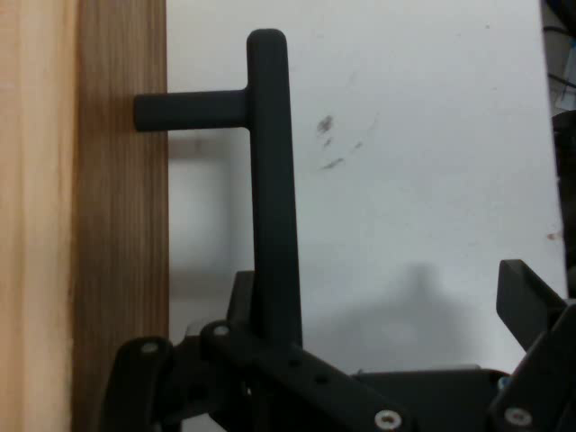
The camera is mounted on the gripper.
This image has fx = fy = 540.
Is the black T-bar handle @ column 269, row 179 further away from the camera than the spot at pixel column 322, row 273? no
What distance is there between the black T-bar handle @ column 269, row 179 and the spot at pixel column 176, row 83? Use a full sentence. The distance of the black T-bar handle @ column 269, row 179 from the spot at pixel column 176, row 83 is about 11.8 centimeters.
Would you say the spot at pixel column 363, row 277 is behind the spot at pixel column 183, row 362, depth-wise, from the camera's view? yes
